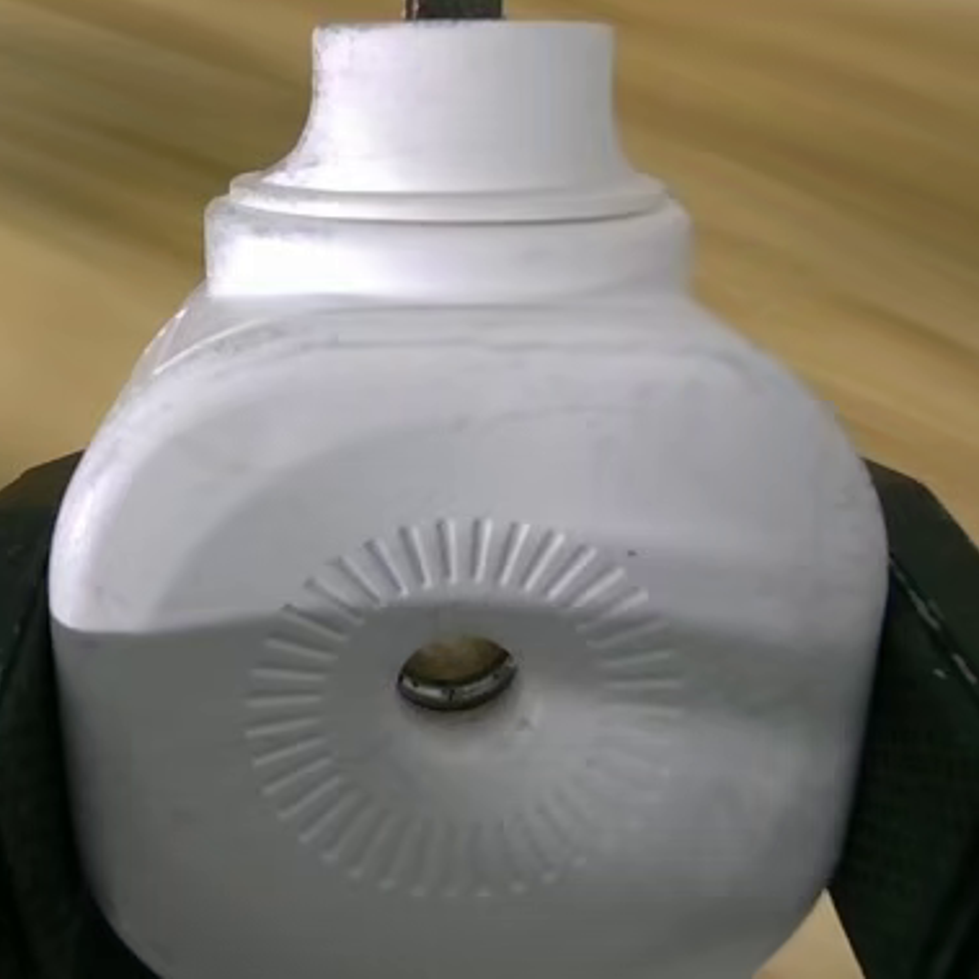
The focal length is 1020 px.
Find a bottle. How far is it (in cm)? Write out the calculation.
Location: (468, 566)
Opposite edges: (65, 498), (874, 498)
Size in pixels = 874 − 65 = 809 px
Real size ≈ 5.5 cm
Distance from the camera = focal length × real size / size in pixels = 1020 × 5.5 / 809 = 6.9 cm
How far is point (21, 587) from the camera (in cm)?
7.0
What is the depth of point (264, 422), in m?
0.063
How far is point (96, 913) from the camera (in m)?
0.071
